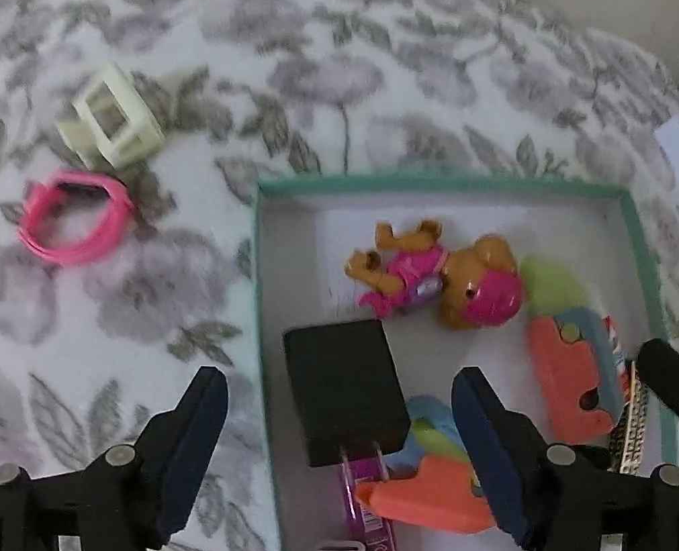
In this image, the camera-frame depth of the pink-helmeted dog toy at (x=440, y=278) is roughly 0.18 m.
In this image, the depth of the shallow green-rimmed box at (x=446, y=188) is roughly 0.20 m.
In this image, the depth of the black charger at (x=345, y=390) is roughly 0.15 m.
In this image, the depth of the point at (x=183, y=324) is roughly 0.19 m.
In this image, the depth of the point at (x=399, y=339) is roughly 0.20 m.
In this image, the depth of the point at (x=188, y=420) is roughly 0.09 m.
